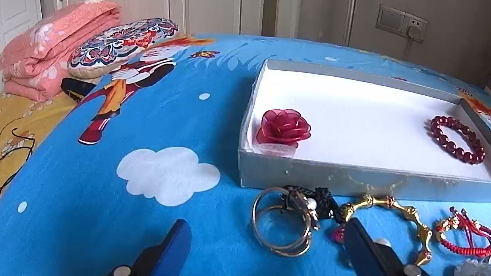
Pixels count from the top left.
**Question:** Turning the picture 90 degrees anticlockwise into portrait, which half would hold the patterned pillow at (x=119, y=43), the top or bottom?
A) top
B) bottom
**Answer:** B) bottom

**Question:** Which side edge, left or right, would the patterned pillow at (x=119, y=43) leave the frame through if it took the longest horizontal path out?
A) right
B) left
**Answer:** A) right

